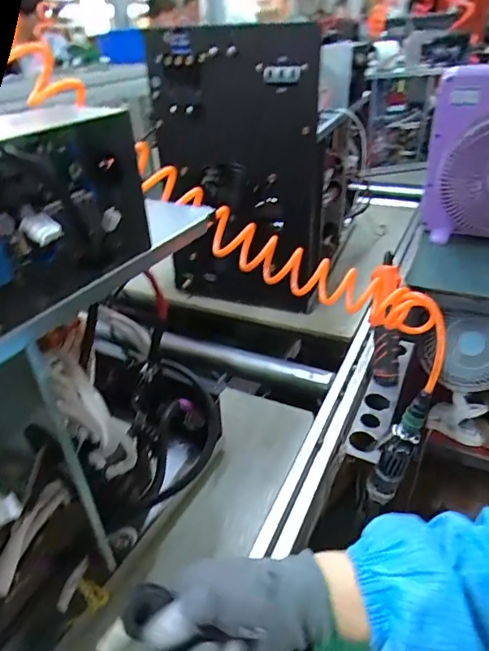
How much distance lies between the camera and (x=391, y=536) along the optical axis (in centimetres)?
34.9

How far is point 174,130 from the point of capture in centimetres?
75.5

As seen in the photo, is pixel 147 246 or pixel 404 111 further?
pixel 404 111

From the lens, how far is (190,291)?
934 mm

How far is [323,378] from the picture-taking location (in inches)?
29.47

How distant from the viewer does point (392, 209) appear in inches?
52.33

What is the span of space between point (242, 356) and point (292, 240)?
0.730 ft

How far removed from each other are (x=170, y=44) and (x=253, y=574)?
697 mm

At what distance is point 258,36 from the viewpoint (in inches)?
24.05

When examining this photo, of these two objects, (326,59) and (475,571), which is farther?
(326,59)

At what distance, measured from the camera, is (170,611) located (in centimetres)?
32.3

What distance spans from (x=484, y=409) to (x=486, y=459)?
116 mm

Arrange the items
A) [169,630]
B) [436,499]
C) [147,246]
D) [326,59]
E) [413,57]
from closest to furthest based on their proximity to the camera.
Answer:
1. [169,630]
2. [147,246]
3. [326,59]
4. [436,499]
5. [413,57]

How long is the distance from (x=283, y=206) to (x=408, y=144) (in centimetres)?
92.9

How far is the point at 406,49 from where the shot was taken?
4.202ft

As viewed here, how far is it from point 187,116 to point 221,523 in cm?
59.9

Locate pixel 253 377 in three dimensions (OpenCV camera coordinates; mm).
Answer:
(16, 92, 796)

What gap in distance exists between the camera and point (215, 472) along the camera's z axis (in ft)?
1.938

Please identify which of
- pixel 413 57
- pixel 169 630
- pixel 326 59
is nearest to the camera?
pixel 169 630

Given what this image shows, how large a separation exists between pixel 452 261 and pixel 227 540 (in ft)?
2.564

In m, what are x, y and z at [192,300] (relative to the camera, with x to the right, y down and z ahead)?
(-0.108, -0.051, 0.934)

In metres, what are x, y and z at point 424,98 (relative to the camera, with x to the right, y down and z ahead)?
(0.546, -0.688, 1.378)

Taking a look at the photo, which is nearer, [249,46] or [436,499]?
[249,46]
